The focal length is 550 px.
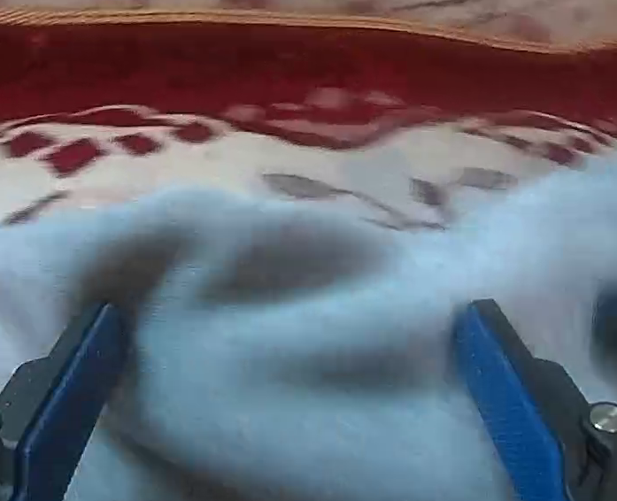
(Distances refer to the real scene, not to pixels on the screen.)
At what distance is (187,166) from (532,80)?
11.04 inches

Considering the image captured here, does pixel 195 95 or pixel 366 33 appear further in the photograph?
pixel 366 33

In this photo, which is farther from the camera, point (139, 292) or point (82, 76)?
point (82, 76)

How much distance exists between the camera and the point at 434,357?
0.120 metres

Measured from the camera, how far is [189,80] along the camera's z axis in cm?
30.4

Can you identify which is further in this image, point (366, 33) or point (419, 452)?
point (366, 33)

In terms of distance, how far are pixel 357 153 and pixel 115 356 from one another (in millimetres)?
185

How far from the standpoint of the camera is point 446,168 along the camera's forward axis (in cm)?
25.8

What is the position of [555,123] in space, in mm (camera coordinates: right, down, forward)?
(170, -81, 338)

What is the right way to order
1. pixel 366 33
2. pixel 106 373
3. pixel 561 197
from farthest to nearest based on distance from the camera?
pixel 366 33 > pixel 561 197 > pixel 106 373

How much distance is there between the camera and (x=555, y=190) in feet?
0.546

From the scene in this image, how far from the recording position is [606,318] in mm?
137

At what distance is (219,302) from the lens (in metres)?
0.123

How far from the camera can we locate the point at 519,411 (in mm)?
89

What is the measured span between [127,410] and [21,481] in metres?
0.049

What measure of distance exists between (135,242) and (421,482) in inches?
3.28

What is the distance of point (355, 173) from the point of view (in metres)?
0.256

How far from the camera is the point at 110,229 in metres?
0.123

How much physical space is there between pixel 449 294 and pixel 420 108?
21.3cm

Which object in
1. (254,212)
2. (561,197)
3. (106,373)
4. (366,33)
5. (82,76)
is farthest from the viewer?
(366,33)

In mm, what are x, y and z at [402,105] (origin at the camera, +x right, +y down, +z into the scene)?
(56, -85, 312)

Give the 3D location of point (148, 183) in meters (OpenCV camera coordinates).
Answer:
(-0.070, -0.028, 0.231)

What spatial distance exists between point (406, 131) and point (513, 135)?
0.251ft
